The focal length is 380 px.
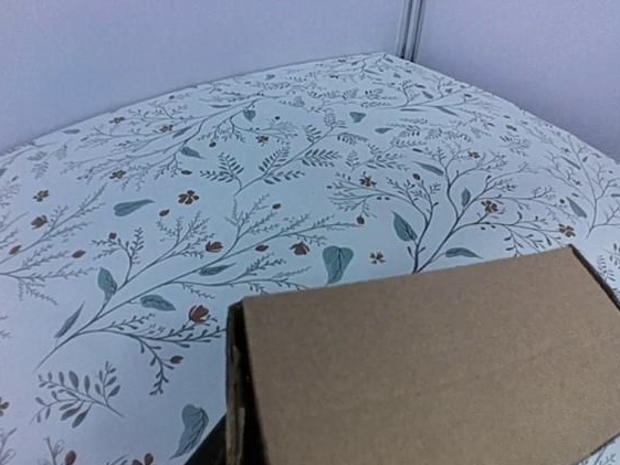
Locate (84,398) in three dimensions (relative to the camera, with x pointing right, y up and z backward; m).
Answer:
(-0.113, -0.082, -0.153)

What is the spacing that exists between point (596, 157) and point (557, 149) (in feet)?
0.234

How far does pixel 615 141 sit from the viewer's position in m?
0.426

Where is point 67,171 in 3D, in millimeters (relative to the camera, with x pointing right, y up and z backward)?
(-226, 57, -300)

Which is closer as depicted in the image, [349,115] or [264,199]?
[264,199]

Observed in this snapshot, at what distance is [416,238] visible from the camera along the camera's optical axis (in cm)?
25.5

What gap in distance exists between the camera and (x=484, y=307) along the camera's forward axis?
8.6cm

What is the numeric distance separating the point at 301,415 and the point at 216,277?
164mm

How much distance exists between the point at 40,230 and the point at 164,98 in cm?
25.2

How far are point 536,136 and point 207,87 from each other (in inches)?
17.11

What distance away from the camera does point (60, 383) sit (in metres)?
0.156

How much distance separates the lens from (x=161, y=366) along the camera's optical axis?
0.172 metres

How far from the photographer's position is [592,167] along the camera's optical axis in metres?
0.374

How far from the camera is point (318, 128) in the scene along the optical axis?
373 mm

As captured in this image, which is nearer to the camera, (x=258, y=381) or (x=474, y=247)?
(x=258, y=381)

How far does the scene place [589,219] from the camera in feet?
0.948

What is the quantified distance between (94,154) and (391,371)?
0.357 metres

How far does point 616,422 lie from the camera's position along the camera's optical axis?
59 mm

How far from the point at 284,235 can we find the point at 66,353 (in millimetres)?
155

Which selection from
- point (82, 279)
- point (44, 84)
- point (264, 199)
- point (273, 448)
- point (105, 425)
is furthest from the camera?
point (44, 84)

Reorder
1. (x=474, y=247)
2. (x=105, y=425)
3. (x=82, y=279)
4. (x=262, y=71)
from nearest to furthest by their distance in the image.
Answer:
(x=105, y=425), (x=82, y=279), (x=474, y=247), (x=262, y=71)

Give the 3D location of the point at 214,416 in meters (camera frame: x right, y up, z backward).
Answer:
(-0.044, -0.084, -0.155)
